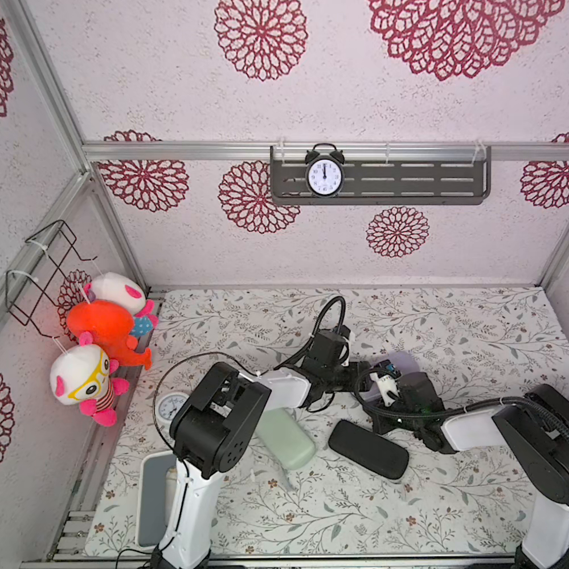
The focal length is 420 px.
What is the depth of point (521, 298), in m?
1.22
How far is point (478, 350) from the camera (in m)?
1.11
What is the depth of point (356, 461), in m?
0.88
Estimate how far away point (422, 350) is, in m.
1.10
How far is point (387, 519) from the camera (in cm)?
83.7
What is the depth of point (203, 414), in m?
0.57
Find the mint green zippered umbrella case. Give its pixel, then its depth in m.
(291, 443), 0.910 m
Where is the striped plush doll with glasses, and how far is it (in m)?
(81, 374), 0.813 m
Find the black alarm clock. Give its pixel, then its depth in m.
(325, 177), 0.920 m
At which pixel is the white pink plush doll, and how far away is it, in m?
(110, 287), 0.961 m
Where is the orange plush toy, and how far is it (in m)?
(98, 322), 0.916 m
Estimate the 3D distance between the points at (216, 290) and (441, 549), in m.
0.87
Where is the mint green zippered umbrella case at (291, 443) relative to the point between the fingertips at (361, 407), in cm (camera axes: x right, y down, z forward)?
-15.6, 6.5, -7.1
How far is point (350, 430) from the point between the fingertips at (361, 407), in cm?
7.4
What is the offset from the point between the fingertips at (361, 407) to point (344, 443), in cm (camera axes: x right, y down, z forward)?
-4.2, 6.4, -7.3
